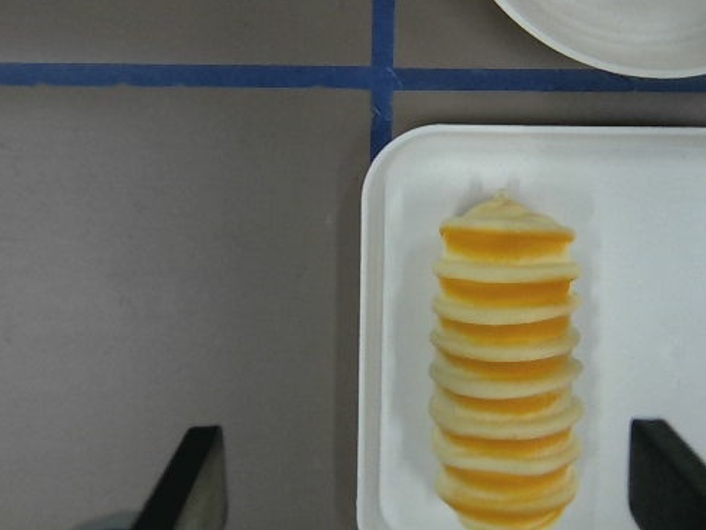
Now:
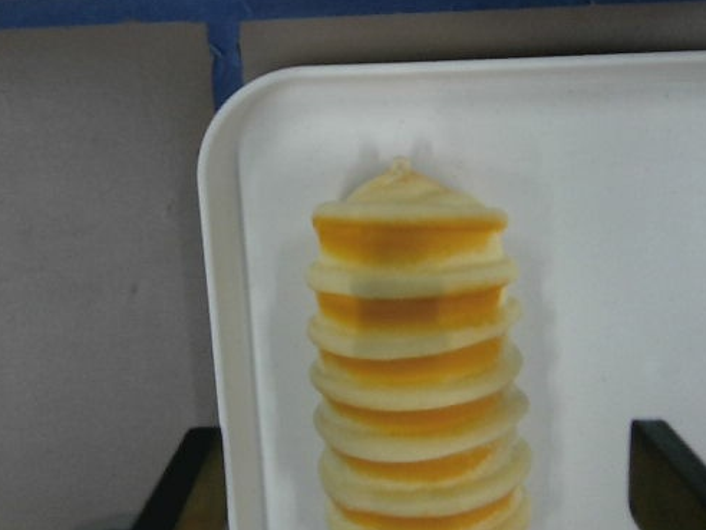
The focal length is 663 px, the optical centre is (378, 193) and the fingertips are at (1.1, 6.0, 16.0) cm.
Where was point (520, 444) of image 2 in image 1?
[575, 397]
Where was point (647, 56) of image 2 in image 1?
[671, 129]
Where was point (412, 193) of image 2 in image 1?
[514, 213]
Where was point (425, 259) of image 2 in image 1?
[524, 257]
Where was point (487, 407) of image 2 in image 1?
[557, 364]
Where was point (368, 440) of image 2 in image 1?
[474, 383]
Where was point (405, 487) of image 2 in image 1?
[499, 418]
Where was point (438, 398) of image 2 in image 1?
[526, 354]
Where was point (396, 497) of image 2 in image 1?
[492, 425]
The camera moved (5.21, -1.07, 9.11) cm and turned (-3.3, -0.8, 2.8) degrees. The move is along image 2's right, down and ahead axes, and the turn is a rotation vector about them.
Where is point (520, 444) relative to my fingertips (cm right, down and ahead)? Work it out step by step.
In image 1: (575, 397)
Lens distortion: small
With the camera's turn undone = (575, 397) rotated by (3.3, 0.8, -2.8) degrees = (591, 347)
Shift in y = 347 - 444 = -97 px
Pixels from centre = 347 - 193 = 154 px
Depth = (focal length * move down - pixels from centre * move ahead) / shift = (663 * (-1.07) - 154 * 9.11) / (-97) = (-709.41 - 1402.94) / (-97) = -2112.35 / (-97) = 21.8 cm
Right of the camera = (x - centre x) * depth / focal length = (520 - 378) * 21.8 / 663 = 4.7 cm
Down from the camera = (y - centre y) * depth / focal length = (444 - 193) * 21.8 / 663 = 8.3 cm
From the fingertips = (right, down, depth) - fingertips = (4.7, 8.3, 21.8) - (1.1, 6.0, 16.0) = (3.6, 2.3, 5.8) cm
Would closing now pinch that exact spot? no
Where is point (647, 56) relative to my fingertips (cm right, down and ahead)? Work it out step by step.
In image 1: (671, 129)
Lens distortion: small
With the camera's turn undone = (671, 129) rotated by (3.3, 0.8, -2.8) degrees = (680, 75)
Shift in x = 680 - 647 = 33 px
Pixels from centre = 680 - 378 = 302 px
Depth = (focal length * move right - pixels from centre * move ahead) / shift = (663 * 5.21 - 302 * 9.11) / 33 = (3454.23 - 2751.22) / 33 = 703.01 / 33 = 21.3 cm
Right of the camera = (x - centre x) * depth / focal length = (647 - 378) * 21.3 / 663 = 8.6 cm
Down from the camera = (y - centre y) * depth / focal length = (56 - 193) * 21.3 / 663 = -4.4 cm
From the fingertips = (right, down, depth) - fingertips = (8.6, -4.4, 21.3) - (1.1, 6.0, 16.0) = (7.5, -10.4, 5.3) cm
Would closing now pinch that exact spot? no
